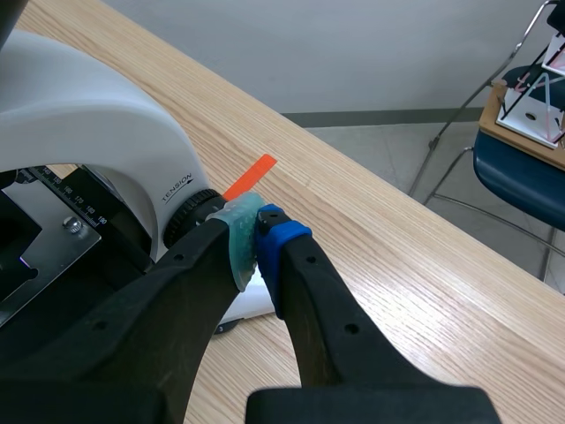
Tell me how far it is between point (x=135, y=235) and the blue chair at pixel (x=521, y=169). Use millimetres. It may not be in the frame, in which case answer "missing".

927

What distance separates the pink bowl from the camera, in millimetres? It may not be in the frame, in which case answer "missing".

missing

